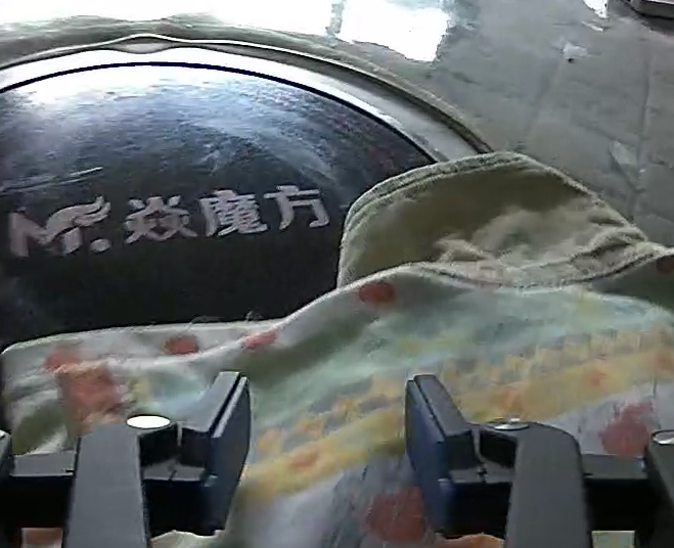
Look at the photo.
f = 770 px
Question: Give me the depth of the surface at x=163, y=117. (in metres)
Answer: 0.306 metres

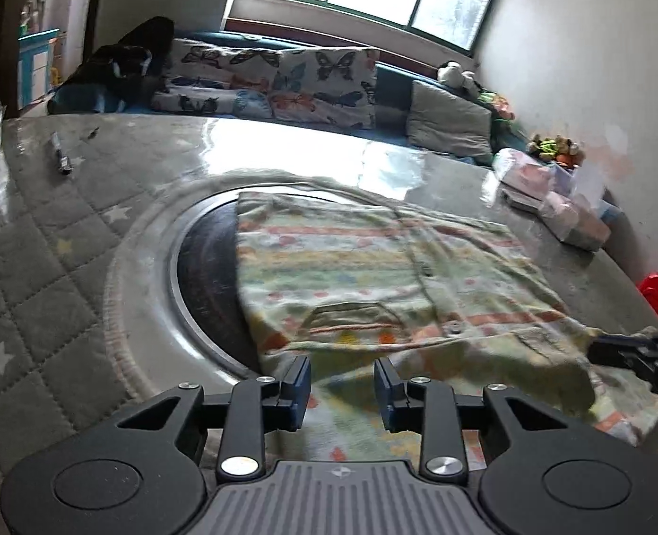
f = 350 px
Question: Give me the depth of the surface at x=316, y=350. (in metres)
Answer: 0.192 metres

